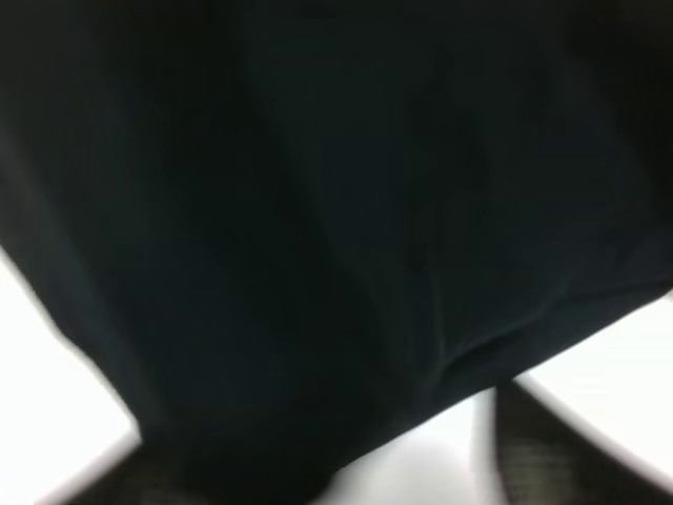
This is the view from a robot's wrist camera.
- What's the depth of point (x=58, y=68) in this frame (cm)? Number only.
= 13.7
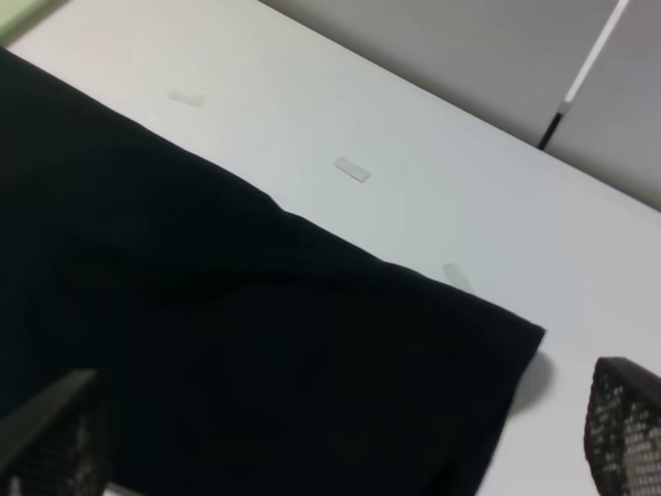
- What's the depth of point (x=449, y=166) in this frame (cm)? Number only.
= 52.3
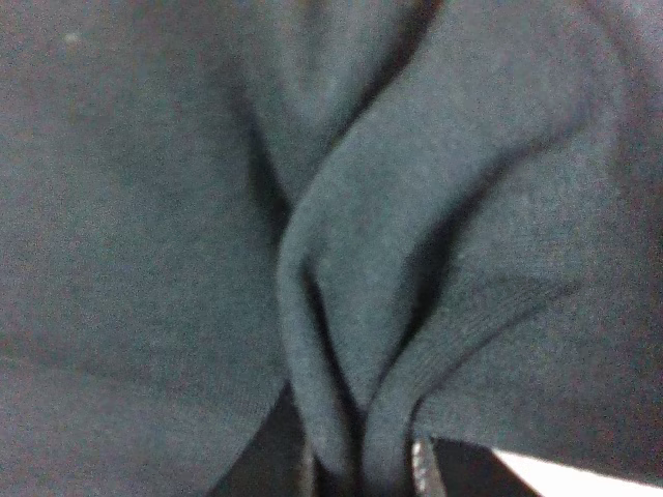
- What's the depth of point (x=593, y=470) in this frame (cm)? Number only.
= 11.0
